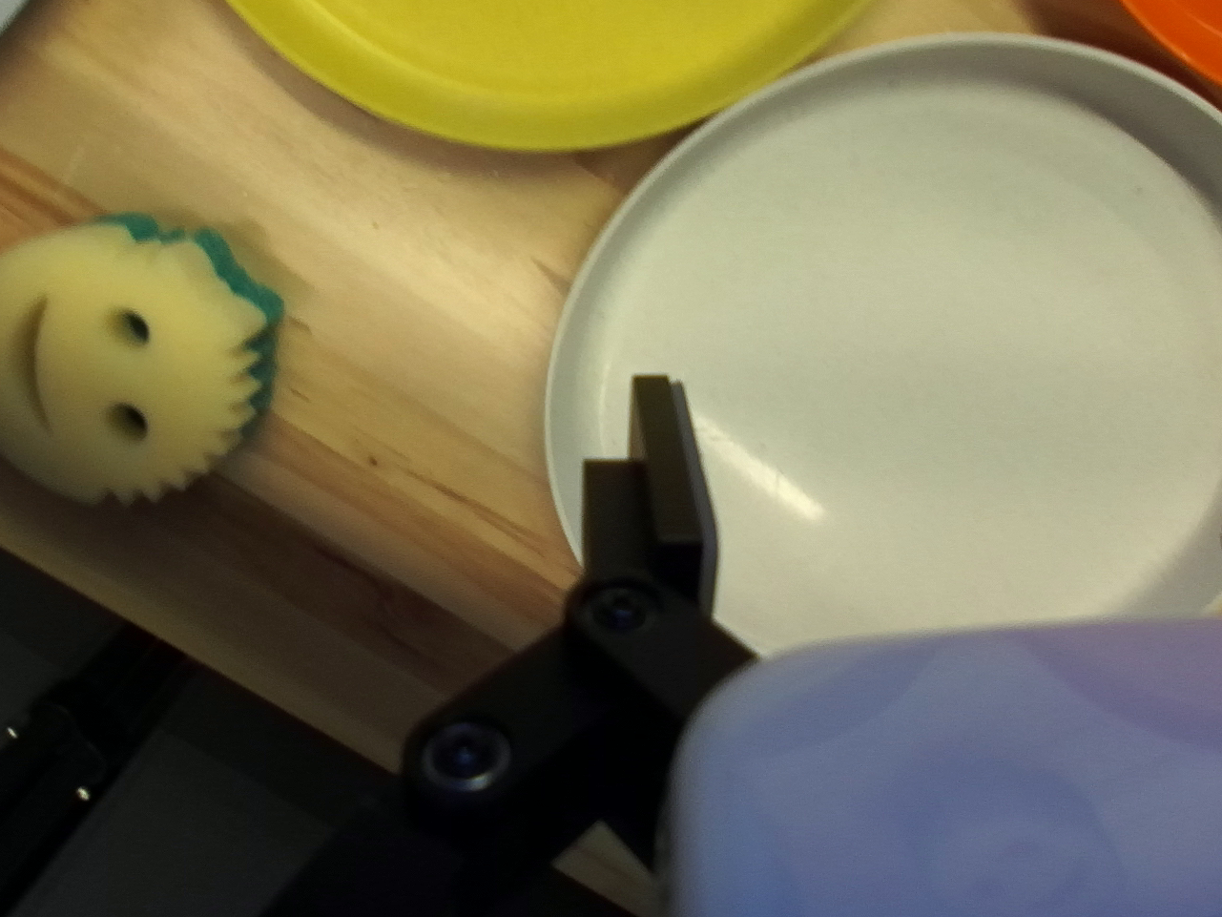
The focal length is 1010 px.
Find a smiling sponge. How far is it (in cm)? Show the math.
Location: (116, 321)
Endpoints: (4, 456), (227, 244)
Size in the image = sqrt((227 - 4)^2 + (456 - 244)^2) = 308 px
True size ≈ 10.8 cm
Depth = focal length * true size / size in the image = 1010 * 10.8 / 308 = 35.4 cm
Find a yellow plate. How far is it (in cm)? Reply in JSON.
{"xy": [529, 16], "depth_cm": 32.2}
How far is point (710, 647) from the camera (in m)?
0.097
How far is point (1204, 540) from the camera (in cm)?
35.6
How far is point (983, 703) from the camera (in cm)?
7.3
